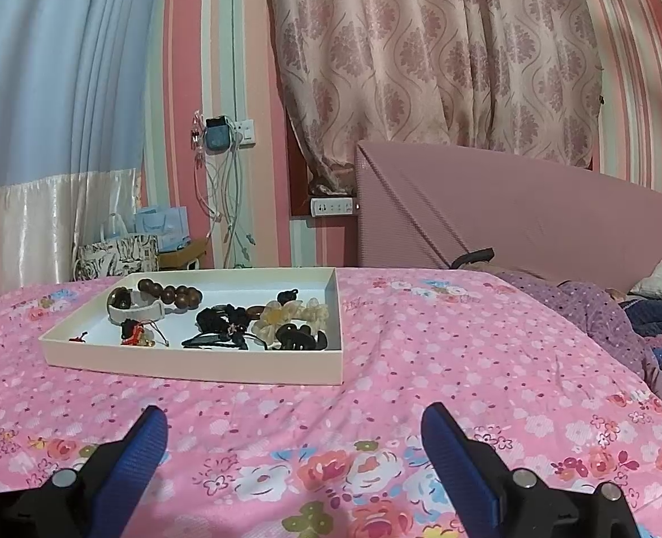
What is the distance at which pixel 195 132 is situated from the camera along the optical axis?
1.106m

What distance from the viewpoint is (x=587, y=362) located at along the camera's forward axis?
292 mm

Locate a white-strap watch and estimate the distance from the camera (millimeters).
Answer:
[136,308], 398 millimeters

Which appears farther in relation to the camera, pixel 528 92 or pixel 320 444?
pixel 528 92

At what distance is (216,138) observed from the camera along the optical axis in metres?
1.100

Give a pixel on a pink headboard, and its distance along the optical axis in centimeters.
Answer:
(517, 209), 113.7 centimeters

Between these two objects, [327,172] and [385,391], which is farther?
[327,172]

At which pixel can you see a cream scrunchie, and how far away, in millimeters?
(291, 313), 365 millimeters

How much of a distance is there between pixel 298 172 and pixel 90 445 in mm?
1092

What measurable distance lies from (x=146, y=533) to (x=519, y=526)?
18.2 cm

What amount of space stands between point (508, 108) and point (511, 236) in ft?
1.618

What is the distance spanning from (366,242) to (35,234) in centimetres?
93.8

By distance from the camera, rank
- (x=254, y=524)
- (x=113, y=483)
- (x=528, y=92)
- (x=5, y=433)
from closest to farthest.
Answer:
1. (x=113, y=483)
2. (x=254, y=524)
3. (x=5, y=433)
4. (x=528, y=92)

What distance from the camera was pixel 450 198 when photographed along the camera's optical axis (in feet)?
3.668

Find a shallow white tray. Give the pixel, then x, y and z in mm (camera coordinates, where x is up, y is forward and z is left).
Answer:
[194,364], at (-82, 279, 118)

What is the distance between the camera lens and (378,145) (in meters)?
1.102

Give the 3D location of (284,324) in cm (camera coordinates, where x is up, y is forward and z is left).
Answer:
(-5.1, 31.9, 4.3)

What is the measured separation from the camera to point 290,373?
11.05 inches

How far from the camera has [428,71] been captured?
1043 mm

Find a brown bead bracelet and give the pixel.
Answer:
(173,293)

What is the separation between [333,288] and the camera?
46.0cm

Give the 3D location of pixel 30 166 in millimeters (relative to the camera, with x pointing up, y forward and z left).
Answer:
(265, 549, 667)
